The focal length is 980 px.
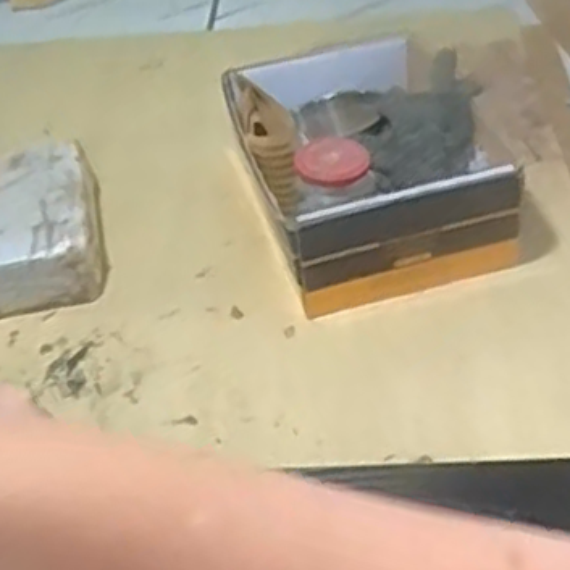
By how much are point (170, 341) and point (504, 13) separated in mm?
749

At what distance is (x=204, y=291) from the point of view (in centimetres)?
95.4

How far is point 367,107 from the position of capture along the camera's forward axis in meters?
1.03

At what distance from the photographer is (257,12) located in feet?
5.28

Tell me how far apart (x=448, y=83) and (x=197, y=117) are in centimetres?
35.7

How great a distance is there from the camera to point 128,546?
21.4 cm

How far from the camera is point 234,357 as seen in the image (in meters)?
0.88

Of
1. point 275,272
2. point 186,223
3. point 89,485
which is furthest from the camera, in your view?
point 186,223

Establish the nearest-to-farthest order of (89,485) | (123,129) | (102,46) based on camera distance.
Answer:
(89,485) < (123,129) < (102,46)

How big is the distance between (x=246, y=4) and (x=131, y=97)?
15.32 inches

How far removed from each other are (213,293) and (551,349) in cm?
33.4

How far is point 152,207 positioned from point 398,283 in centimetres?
33.2

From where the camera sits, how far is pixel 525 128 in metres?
1.09

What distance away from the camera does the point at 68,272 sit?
0.93 metres

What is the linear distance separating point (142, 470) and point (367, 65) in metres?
0.92

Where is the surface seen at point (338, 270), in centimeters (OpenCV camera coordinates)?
(4.7, -1.3, 85.7)

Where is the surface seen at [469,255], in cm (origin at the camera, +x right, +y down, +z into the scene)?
(16.7, -2.6, 88.1)

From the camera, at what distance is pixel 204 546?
21.8 cm

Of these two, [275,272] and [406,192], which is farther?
[275,272]

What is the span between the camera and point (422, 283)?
888 mm

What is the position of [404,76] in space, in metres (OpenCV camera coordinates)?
(0.133, -0.230, 1.085)

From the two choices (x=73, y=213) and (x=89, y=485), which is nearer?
(x=89, y=485)

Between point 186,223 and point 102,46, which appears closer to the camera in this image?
point 186,223
